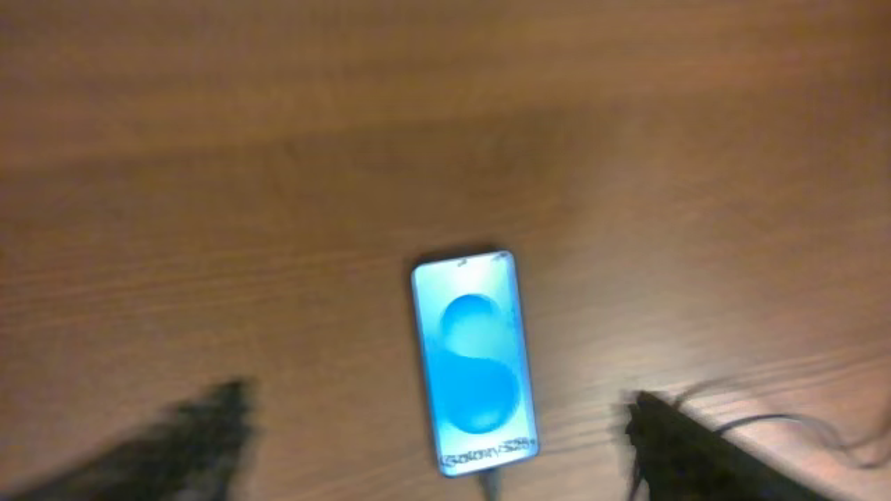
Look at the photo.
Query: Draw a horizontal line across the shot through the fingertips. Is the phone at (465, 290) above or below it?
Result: above
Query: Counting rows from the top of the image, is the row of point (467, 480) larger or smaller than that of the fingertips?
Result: larger
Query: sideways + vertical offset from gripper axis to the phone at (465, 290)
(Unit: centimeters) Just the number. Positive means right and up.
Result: 1.4, -9.3
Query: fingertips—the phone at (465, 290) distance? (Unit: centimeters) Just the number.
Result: 22.6
